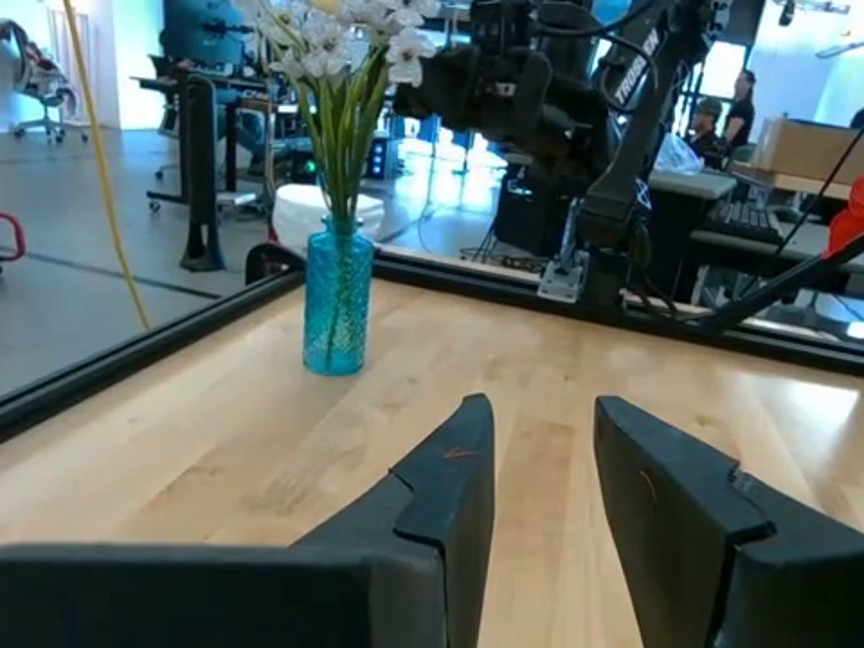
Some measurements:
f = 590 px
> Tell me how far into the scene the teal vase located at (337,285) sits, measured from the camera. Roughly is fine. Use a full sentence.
Seen from the camera, the teal vase located at (337,285) lies at a depth of 50 centimetres.
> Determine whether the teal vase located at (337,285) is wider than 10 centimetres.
No
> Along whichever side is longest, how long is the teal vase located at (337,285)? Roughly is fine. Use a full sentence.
Physically, the teal vase located at (337,285) is about 13 centimetres in length.
